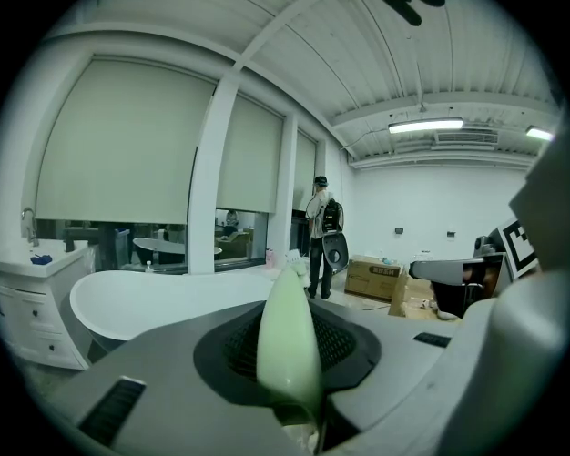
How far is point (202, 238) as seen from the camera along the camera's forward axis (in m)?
1.045

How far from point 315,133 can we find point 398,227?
2569 millimetres

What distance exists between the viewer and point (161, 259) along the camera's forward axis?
3.705ft

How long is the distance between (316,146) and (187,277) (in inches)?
105.53

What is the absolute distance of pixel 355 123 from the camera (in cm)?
191.3

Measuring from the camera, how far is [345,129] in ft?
6.990

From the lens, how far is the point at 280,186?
1714mm

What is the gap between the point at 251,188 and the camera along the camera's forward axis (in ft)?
4.881

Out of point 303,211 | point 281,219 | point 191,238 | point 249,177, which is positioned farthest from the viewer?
point 303,211

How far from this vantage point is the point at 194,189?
967 mm

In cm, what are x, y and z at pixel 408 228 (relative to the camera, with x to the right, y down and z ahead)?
(264.3, -0.4, 236.2)

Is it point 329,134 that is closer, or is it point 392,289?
point 392,289

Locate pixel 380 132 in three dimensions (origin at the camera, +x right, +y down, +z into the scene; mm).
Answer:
(1796, -1825, 1988)

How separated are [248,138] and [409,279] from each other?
6.960ft

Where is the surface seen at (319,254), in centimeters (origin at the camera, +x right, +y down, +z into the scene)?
(45.1, 35.1, 177.2)

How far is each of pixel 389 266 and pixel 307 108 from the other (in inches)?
98.40

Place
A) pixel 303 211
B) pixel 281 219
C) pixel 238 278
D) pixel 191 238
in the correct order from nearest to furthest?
pixel 191 238 < pixel 238 278 < pixel 281 219 < pixel 303 211

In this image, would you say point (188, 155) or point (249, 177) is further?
point (249, 177)

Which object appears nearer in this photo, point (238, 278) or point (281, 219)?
point (238, 278)

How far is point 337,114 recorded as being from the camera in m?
1.813

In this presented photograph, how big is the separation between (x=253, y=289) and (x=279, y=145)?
1.774 meters

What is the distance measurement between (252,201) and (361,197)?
2.735 m

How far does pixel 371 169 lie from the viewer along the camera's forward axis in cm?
285.2
